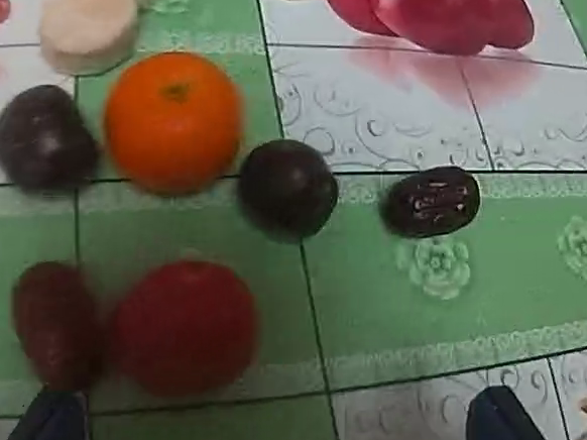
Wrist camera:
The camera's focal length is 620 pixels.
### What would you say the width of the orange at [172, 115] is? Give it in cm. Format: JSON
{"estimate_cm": 3.3}

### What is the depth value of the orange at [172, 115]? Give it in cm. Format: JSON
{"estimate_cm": 13.9}

